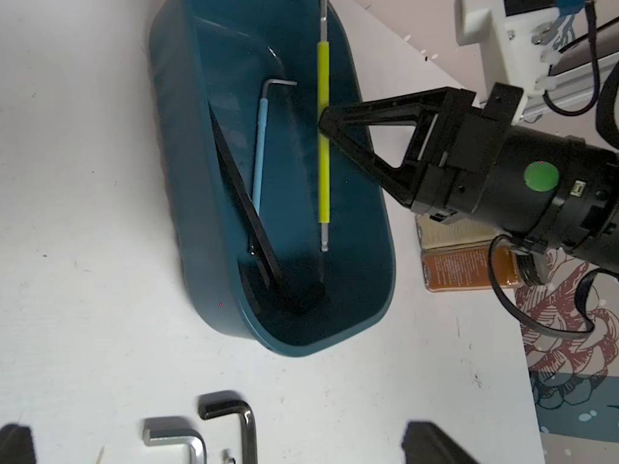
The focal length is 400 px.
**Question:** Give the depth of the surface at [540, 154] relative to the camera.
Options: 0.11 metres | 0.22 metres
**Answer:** 0.22 metres

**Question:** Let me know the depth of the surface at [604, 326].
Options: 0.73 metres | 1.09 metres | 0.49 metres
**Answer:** 0.73 metres

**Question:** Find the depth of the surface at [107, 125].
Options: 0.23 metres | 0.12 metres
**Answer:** 0.23 metres

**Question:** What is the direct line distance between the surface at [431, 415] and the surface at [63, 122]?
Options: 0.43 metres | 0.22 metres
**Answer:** 0.43 metres

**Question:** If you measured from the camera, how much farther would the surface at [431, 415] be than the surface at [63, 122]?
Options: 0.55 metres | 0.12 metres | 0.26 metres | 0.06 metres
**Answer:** 0.26 metres

